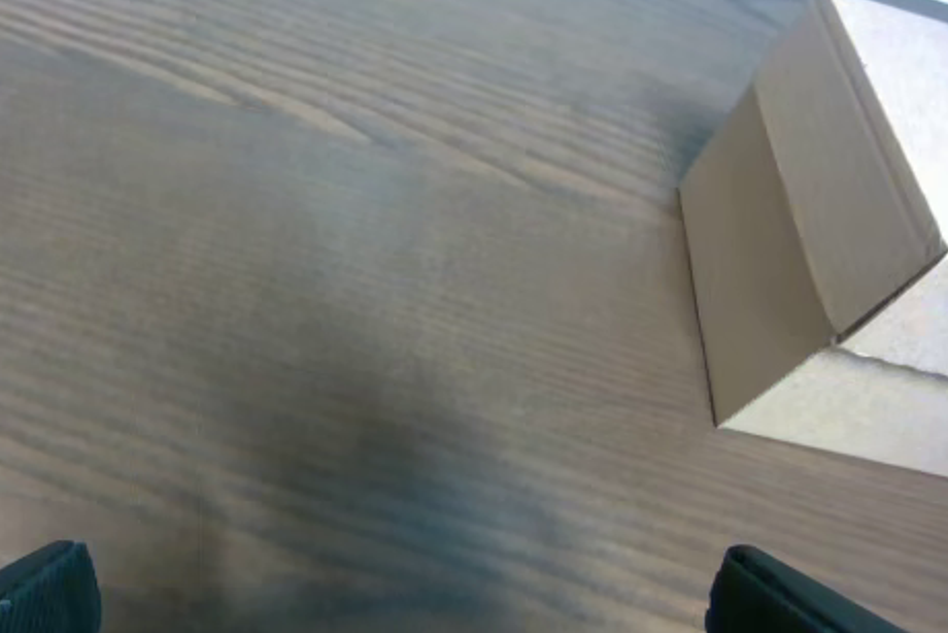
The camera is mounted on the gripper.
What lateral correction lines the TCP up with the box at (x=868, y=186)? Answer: 13.7 centimetres to the right.
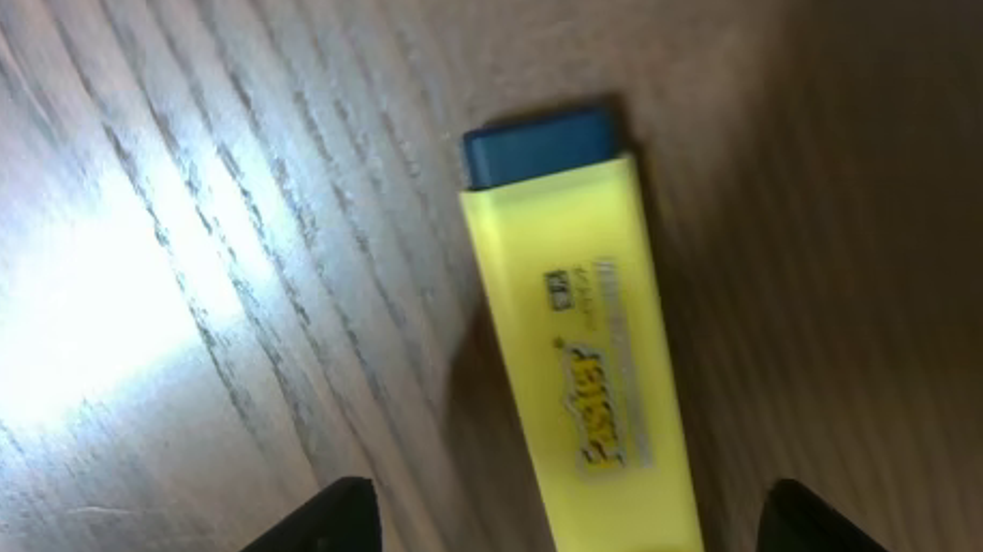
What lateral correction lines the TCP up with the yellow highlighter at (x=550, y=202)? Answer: 0.1 centimetres to the left.
